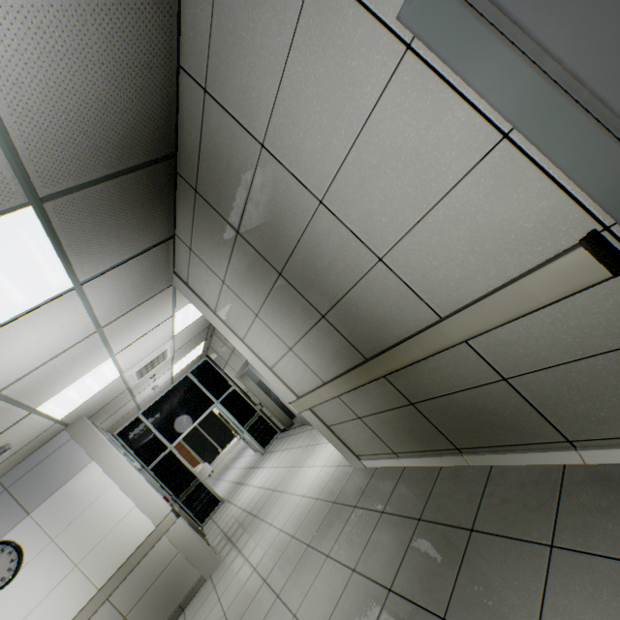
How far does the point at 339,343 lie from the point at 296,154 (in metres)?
1.45

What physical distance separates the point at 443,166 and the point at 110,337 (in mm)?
4040

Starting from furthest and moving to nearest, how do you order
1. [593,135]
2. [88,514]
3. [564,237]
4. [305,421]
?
[305,421] > [88,514] > [564,237] > [593,135]

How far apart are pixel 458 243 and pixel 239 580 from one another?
189 inches

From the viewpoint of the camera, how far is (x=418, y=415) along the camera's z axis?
8.09 ft

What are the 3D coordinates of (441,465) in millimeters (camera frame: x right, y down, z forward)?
(1126, 1334, 2660)

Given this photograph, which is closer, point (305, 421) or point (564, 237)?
point (564, 237)

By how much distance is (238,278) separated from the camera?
2.95 meters

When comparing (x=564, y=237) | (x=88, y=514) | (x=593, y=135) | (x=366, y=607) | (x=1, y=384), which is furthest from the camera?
(x=88, y=514)

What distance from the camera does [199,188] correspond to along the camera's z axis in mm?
2492

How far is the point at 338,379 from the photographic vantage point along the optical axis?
280 cm

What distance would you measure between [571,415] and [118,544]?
19.8ft

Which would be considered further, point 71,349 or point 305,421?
point 305,421

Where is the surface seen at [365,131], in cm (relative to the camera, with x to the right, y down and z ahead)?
(26, -82, 143)

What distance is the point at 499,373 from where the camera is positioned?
1.76m

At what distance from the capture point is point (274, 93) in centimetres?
160

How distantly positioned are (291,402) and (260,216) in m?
2.45

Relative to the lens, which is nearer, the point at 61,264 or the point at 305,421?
the point at 61,264

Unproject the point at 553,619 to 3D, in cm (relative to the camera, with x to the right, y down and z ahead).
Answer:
(105, 134, 134)

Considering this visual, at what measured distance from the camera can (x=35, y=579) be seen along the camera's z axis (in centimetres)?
422

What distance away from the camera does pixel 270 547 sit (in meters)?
3.99

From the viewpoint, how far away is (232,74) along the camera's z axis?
1687 millimetres

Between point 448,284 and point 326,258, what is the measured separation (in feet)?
2.56
